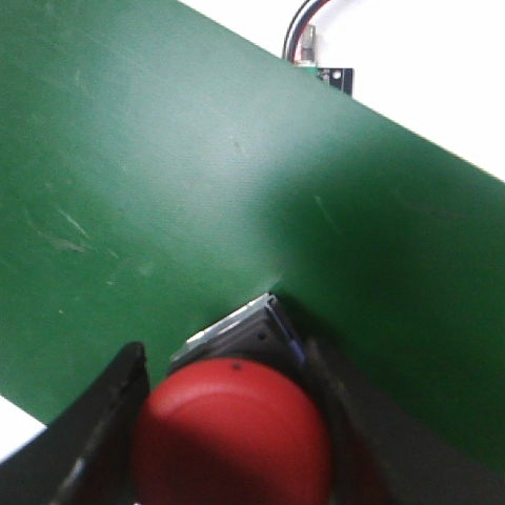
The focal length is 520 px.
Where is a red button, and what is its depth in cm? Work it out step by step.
Position in the image: (230, 433)
Edges: (135, 431), (326, 431)
Span in pixels = 326 - 135 = 191 px
Physical span ≈ 3.4 cm
Distance = focal length × physical span / span in pixels = 520 × 3.4 / 191 = 9.3 cm
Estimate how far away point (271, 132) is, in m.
0.160
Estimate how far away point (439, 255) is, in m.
0.155
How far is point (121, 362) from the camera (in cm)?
10.1
